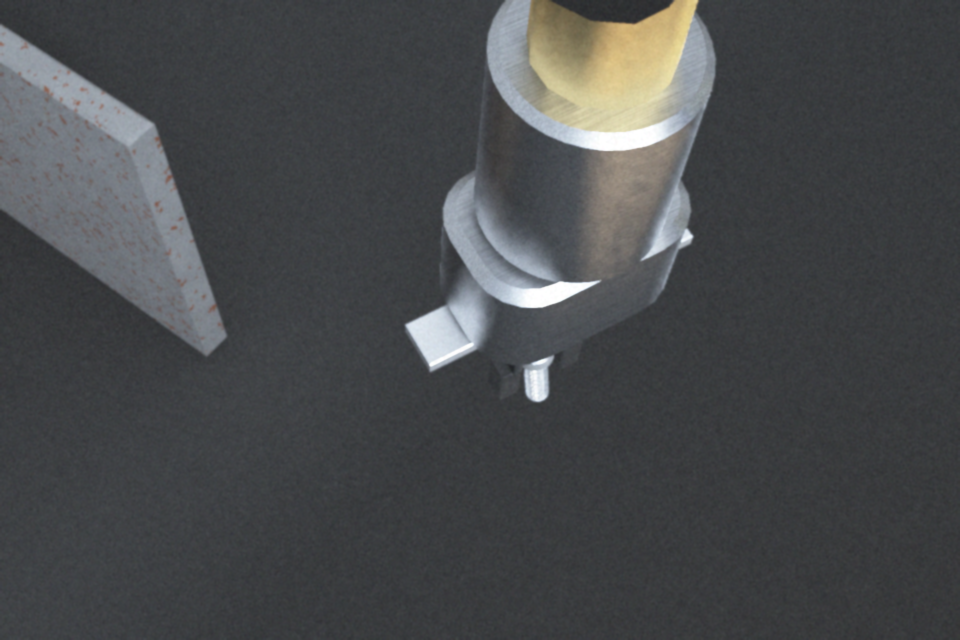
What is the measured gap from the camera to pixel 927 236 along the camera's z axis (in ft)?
5.45

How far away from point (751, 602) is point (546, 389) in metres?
0.94

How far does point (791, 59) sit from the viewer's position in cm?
182.4

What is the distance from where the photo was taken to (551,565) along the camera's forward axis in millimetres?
1434

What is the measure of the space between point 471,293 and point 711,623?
106.2cm

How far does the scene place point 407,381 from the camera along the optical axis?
155.9 centimetres

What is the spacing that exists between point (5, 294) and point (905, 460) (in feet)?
3.62

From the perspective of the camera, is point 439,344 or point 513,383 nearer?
point 439,344

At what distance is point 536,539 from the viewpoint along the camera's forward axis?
1.45 m

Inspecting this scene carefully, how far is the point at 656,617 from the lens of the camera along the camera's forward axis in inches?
55.16

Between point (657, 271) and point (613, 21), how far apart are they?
15.4cm

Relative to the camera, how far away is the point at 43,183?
4.928 ft

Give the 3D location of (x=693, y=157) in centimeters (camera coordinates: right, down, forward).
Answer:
(28.2, -21.5, 173.4)

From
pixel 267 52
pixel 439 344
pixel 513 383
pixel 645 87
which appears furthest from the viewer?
pixel 267 52

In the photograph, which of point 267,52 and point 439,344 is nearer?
point 439,344

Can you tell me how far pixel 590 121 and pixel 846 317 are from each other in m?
1.33

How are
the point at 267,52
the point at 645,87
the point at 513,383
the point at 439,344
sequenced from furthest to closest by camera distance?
1. the point at 267,52
2. the point at 513,383
3. the point at 439,344
4. the point at 645,87

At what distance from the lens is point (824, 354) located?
157.1cm

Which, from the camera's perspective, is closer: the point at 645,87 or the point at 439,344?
the point at 645,87

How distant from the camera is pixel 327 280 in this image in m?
1.64

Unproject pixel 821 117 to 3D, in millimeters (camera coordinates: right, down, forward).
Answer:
(460, -273, 1767)

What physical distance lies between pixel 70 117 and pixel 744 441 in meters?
0.81

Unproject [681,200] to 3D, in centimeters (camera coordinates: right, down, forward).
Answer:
(6.5, -3.8, 42.2)
